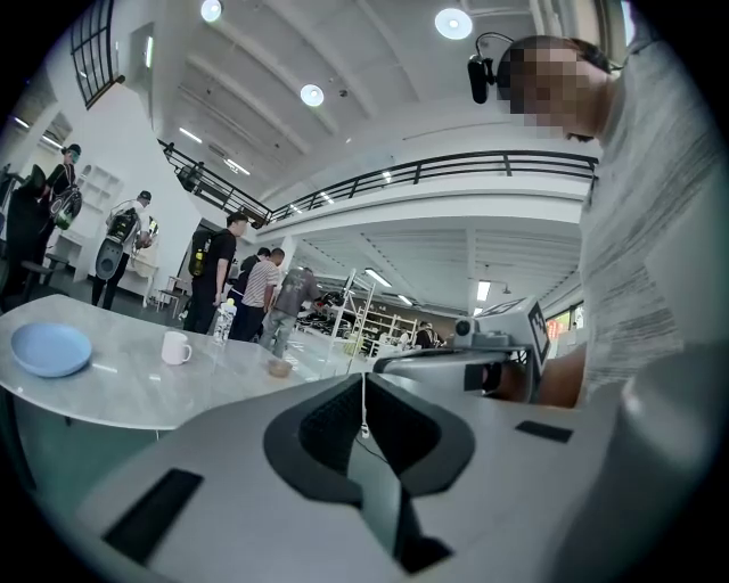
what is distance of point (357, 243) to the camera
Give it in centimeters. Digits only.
326.2
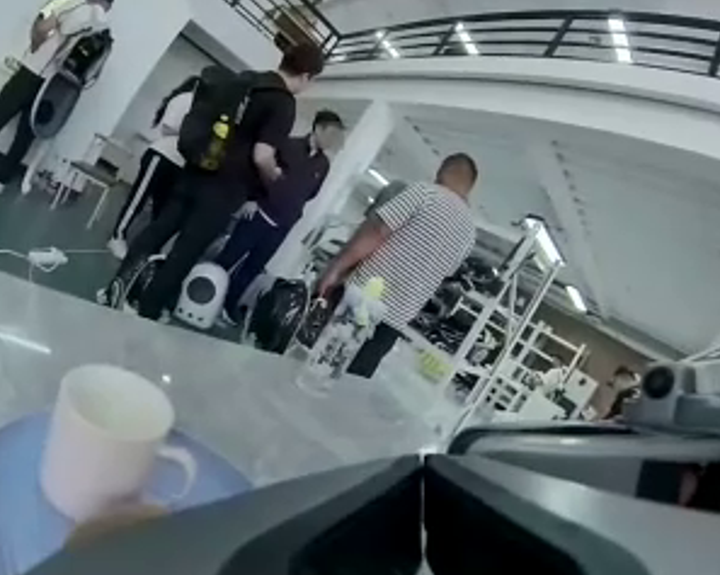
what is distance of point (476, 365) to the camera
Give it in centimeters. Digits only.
226.6
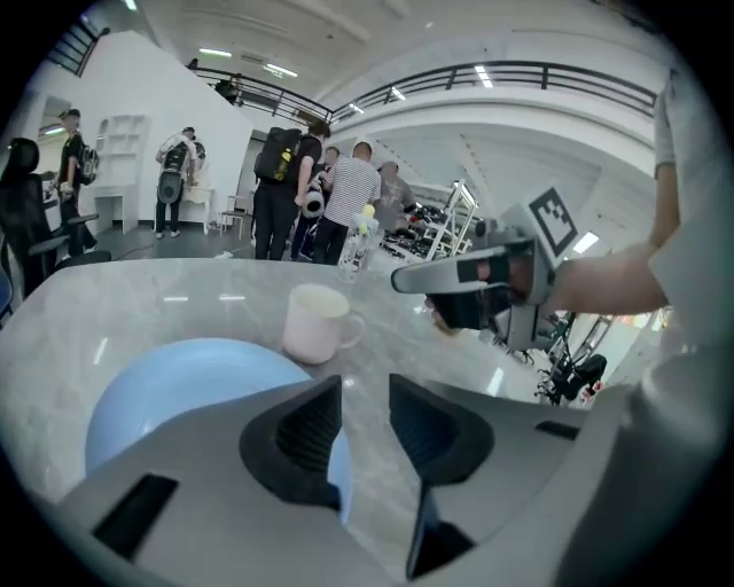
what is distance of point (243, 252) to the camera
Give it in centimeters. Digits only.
212.7
